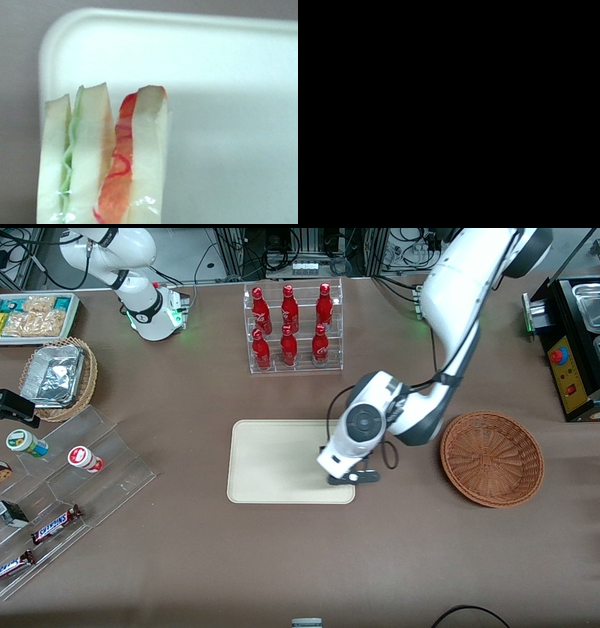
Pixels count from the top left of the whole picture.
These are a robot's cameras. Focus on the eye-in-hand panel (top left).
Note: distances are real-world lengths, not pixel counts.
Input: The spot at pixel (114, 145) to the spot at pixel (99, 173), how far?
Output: ~0.5 inches
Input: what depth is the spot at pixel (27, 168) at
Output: ~9.5 inches
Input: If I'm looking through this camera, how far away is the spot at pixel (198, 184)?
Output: ~9.9 inches
